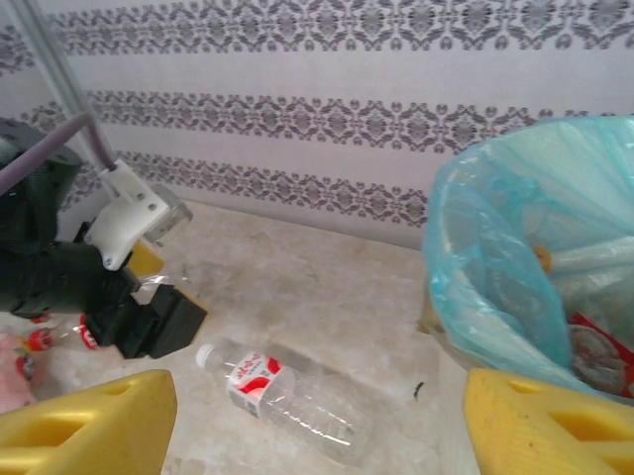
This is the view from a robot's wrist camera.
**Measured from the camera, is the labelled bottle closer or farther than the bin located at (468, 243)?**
farther

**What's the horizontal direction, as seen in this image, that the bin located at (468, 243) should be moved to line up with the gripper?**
left

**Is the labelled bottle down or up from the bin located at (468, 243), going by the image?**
down

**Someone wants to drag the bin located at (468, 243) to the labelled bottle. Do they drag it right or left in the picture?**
left

